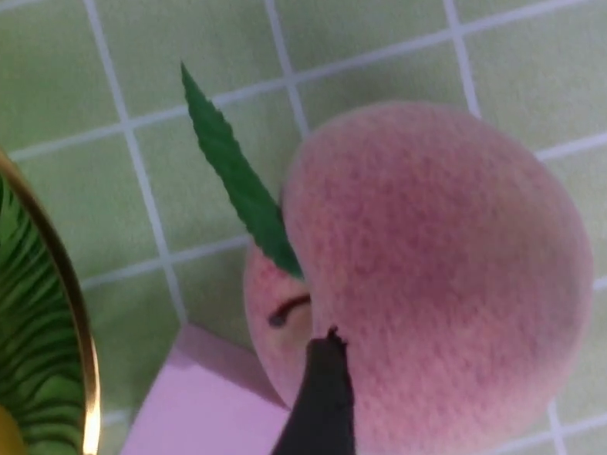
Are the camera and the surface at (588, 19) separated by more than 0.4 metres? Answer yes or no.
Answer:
no
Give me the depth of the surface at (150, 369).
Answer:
0.204 metres
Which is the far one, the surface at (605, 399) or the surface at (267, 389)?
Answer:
the surface at (605, 399)
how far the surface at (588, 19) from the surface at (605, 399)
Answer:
0.110 metres
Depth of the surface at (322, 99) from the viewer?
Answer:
0.201 metres
